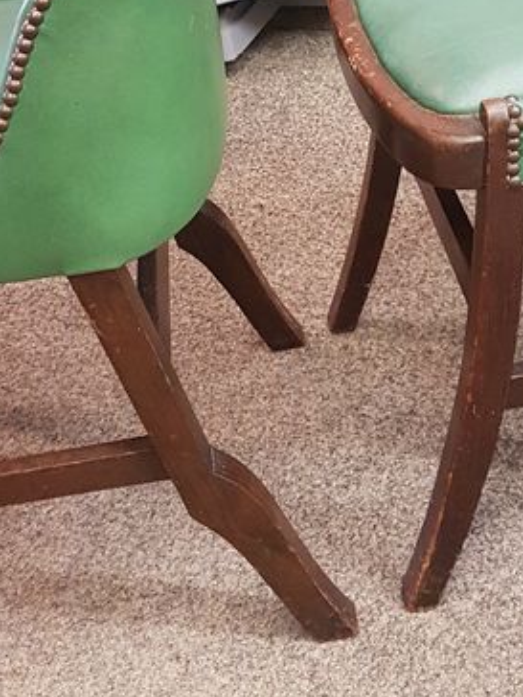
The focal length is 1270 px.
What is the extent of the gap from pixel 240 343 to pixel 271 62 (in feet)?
2.70

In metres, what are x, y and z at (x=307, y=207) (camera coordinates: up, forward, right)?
(0.21, 1.91, 0.07)

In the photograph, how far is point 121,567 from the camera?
1405mm

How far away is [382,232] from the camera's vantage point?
1538 millimetres

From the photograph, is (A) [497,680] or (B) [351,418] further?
(B) [351,418]

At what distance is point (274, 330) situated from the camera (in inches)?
63.8

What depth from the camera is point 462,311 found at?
1.64 metres

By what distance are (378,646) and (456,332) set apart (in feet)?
1.56

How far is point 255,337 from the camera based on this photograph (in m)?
1.67

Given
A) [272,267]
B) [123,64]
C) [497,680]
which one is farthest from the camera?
[272,267]

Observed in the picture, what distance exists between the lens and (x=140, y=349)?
3.65 feet

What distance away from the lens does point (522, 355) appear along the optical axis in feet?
5.04

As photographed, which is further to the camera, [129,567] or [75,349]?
[75,349]

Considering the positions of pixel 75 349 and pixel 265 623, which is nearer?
pixel 265 623

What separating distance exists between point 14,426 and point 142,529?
0.27 meters

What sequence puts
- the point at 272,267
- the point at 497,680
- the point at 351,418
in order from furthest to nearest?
the point at 272,267 → the point at 351,418 → the point at 497,680

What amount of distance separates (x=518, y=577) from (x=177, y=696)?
1.15 feet

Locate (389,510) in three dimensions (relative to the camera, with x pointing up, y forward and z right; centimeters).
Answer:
(-17, 139, 14)

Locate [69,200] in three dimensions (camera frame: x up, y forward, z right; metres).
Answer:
(0.12, 1.03, -0.15)

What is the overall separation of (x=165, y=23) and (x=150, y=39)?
2 cm

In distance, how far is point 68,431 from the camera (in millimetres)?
1599

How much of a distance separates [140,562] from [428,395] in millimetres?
386

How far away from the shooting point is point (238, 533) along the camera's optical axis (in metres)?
1.21
